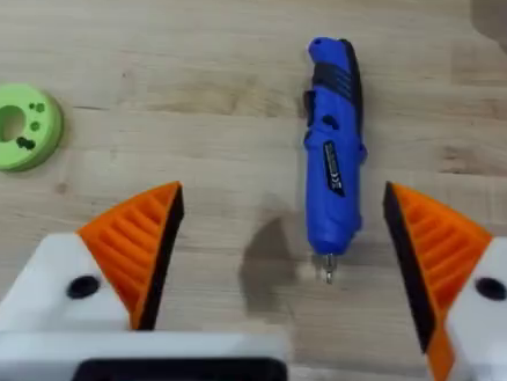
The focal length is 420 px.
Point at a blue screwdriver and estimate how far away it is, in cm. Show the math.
Pixel: (335, 104)
Endpoints: (332, 39), (337, 256)
Apparent span = sqrt((337 - 332)**2 + (256 - 39)**2) = 217 px
Actual span ~ 20.2 cm
Depth = focal length * actual span / apparent span = 420 * 20.2 / 217 = 39.1 cm
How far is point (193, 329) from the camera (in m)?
0.383
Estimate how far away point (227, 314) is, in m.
0.384
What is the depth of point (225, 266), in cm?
39.4
